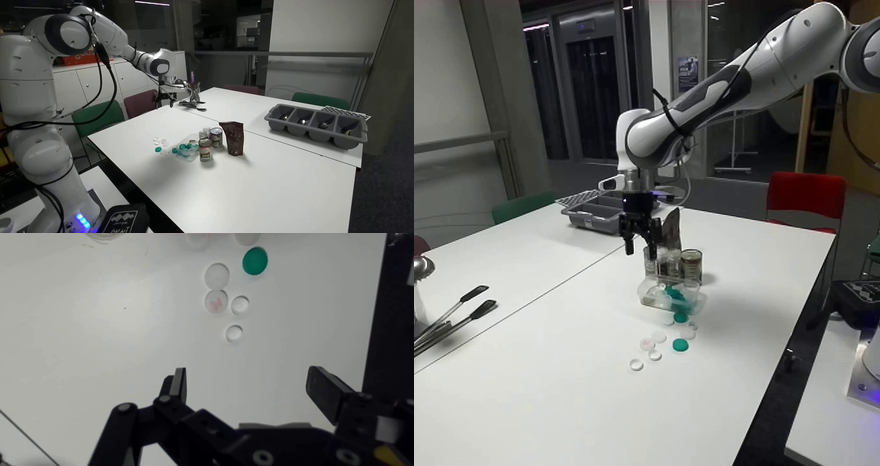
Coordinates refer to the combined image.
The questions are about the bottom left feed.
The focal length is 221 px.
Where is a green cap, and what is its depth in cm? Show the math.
Pixel: (255, 261)
Opposite edges: (242, 261), (267, 261)
Size in the image = 267 - 242 = 25 px
True size ≈ 4.1 cm
Depth = focal length × true size / size in the image = 221 × 4.1 / 25 = 36.2 cm
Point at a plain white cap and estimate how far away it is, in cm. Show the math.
Pixel: (217, 276)
Opposite edges: (216, 263), (216, 290)
Size in the image = 290 - 263 = 27 px
True size ≈ 4.2 cm
Depth = focal length × true size / size in the image = 221 × 4.2 / 27 = 34.4 cm
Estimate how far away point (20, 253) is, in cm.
30.4
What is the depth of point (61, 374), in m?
0.40
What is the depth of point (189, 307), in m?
0.38
